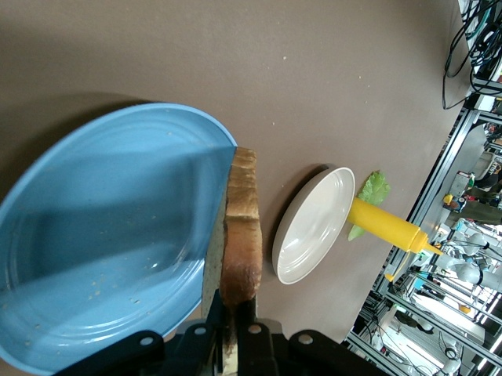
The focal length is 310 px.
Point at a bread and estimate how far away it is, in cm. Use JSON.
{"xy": [243, 256], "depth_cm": 13.3}
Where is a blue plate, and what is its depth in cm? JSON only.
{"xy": [107, 222], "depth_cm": 21.3}
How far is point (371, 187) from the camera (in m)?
0.67
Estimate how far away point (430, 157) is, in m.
1.12
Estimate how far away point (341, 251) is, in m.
0.73
